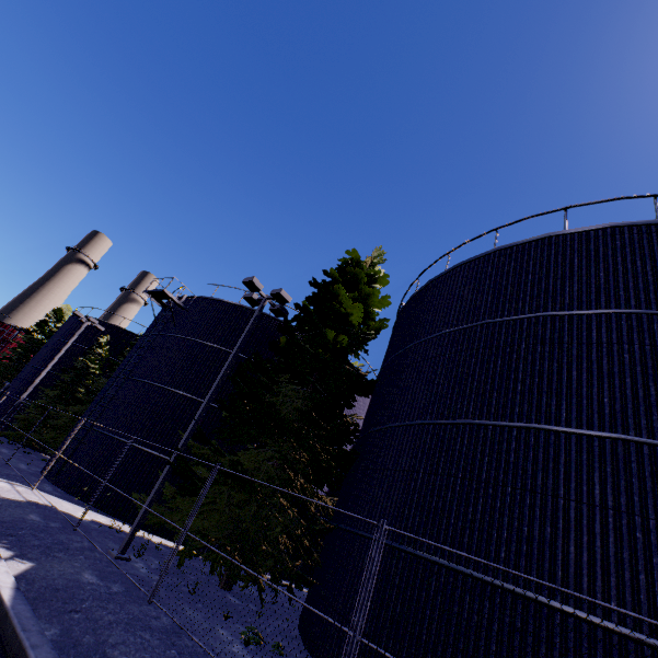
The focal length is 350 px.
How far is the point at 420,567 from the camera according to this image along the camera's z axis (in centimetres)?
749

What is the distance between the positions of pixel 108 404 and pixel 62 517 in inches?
310

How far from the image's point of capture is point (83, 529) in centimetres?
1190

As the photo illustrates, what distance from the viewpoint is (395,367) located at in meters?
13.0

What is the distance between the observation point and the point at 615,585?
219 inches

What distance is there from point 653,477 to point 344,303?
36.6 feet

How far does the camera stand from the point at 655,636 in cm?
508

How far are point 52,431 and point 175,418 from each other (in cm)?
1687

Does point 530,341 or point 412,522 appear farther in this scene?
point 530,341

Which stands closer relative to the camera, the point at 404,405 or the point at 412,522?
the point at 412,522

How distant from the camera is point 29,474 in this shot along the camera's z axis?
696 inches

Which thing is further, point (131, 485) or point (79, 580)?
point (131, 485)

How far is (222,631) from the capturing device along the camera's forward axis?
8.16m

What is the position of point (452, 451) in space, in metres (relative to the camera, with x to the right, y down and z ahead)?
(3.03, 3.00, 8.50)

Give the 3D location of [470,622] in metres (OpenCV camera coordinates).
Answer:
(2.58, 5.35, 6.34)

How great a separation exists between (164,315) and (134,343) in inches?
434

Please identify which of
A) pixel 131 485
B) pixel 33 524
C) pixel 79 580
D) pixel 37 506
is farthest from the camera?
pixel 131 485

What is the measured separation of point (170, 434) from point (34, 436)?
1496cm

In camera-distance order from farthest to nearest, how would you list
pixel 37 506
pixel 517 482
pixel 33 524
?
pixel 37 506
pixel 33 524
pixel 517 482

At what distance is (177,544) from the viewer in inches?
338

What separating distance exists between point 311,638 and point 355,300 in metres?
12.0

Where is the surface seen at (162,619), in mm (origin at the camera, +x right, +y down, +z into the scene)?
(-3492, 6112, 7488)

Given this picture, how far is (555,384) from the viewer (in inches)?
309
